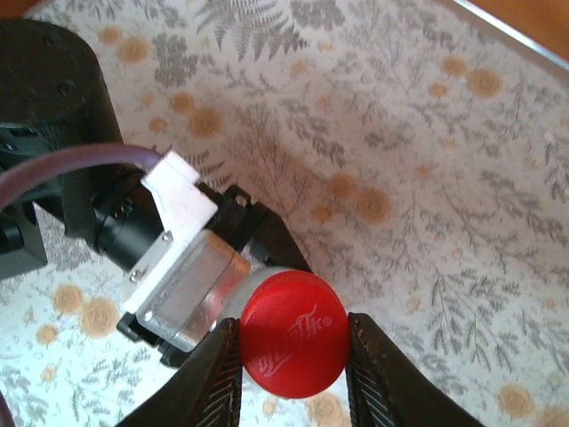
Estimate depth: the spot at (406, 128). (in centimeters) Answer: About 39.1 centimeters from the camera.
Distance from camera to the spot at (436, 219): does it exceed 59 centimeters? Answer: no
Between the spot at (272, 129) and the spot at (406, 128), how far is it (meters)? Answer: Somewhere around 0.152 meters.
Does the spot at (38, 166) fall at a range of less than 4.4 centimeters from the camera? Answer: no
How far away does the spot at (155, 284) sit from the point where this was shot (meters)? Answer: Looks like 0.128 meters.
